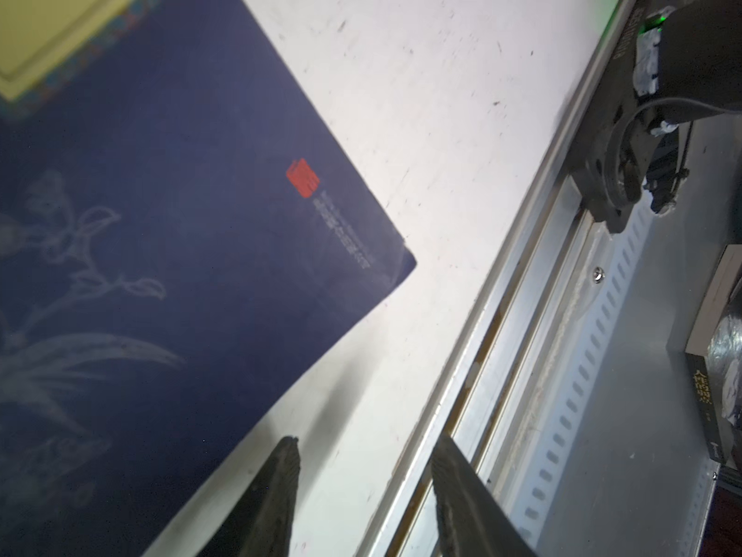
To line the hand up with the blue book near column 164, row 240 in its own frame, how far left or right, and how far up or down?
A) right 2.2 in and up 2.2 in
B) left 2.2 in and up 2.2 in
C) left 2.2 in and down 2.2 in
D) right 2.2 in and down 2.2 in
B
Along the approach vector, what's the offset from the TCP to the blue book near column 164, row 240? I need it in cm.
1.8 cm.
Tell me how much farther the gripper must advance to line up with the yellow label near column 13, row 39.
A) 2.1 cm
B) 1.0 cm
A
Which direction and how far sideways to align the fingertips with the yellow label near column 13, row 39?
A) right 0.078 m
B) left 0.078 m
B
